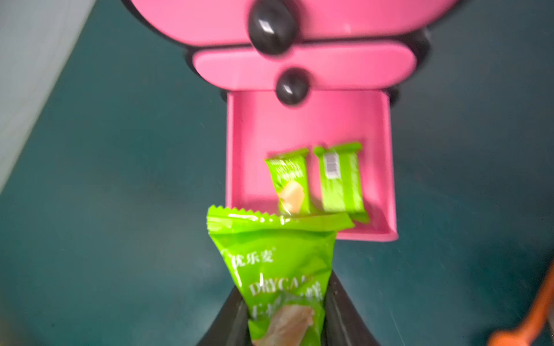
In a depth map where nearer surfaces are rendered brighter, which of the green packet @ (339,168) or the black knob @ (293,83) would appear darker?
the green packet

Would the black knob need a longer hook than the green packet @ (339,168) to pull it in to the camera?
no

